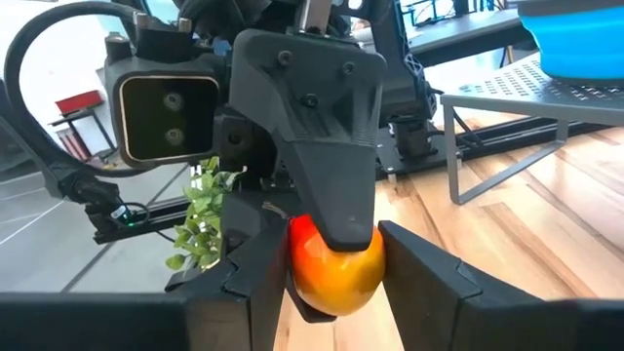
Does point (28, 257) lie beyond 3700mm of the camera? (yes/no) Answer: No
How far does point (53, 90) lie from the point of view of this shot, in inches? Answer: Approximately 148.6in.
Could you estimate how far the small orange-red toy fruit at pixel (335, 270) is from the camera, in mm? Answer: Around 82mm.
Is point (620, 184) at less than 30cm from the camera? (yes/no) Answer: No
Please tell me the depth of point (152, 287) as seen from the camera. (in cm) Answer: Point (152, 287) sits about 179.7cm away.
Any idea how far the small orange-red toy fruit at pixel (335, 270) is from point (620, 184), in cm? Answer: Straight line: 46.6cm.
